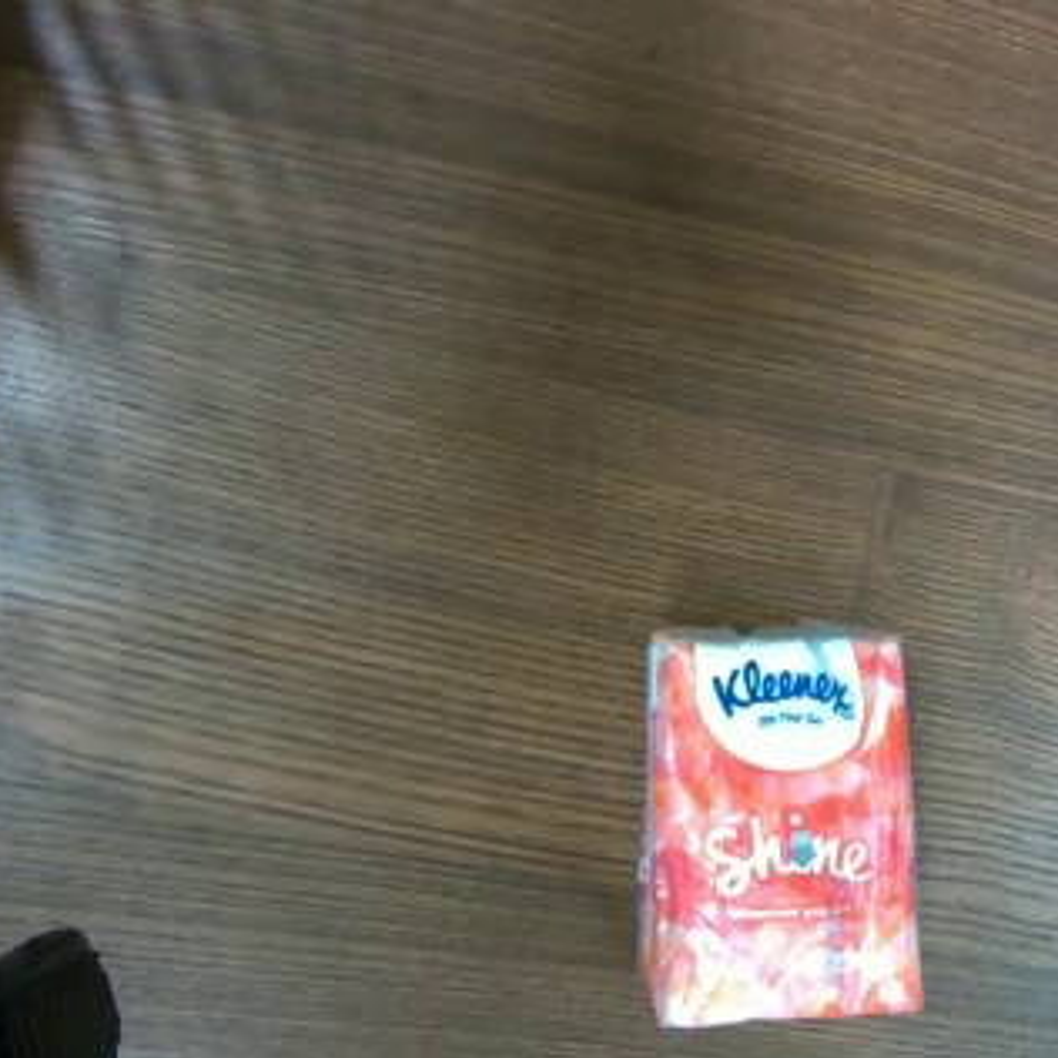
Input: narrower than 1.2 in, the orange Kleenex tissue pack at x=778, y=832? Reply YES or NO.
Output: NO
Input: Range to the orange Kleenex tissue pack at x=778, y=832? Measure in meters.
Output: That's 0.206 m.
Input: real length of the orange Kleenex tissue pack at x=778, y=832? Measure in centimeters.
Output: Roughly 7.3 cm at its longest.
